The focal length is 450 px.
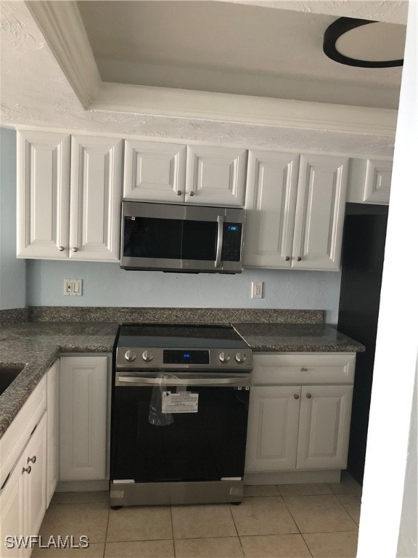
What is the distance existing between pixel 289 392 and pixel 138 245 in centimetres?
125

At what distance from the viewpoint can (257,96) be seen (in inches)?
95.0

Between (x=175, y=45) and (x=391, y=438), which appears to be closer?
(x=391, y=438)

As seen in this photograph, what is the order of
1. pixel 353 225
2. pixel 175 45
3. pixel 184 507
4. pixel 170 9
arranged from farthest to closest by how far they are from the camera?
1. pixel 353 225
2. pixel 184 507
3. pixel 175 45
4. pixel 170 9

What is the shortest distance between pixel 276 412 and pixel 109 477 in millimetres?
1026

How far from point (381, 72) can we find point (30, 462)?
7.91 feet

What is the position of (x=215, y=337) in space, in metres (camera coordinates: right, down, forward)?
(0.04, 0.35, 2.69)

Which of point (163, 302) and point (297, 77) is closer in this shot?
point (297, 77)

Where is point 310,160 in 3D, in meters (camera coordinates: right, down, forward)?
(0.63, -0.73, 2.77)

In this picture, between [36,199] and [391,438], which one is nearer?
[391,438]

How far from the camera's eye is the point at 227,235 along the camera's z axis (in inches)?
105

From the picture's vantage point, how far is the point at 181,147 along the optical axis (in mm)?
2637

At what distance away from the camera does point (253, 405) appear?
2648mm

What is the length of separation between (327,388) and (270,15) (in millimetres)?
2010

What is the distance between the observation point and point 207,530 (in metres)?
2.34

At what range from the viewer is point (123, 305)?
3.03 metres

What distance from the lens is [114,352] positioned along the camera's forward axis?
247 centimetres

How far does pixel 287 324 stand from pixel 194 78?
5.62ft

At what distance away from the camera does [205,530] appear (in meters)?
2.34

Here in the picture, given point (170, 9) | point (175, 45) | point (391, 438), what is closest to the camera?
point (391, 438)

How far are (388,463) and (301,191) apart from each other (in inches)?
90.9

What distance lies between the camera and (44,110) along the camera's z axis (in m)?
2.17

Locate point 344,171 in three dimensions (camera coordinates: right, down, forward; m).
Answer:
(0.85, -0.67, 2.81)
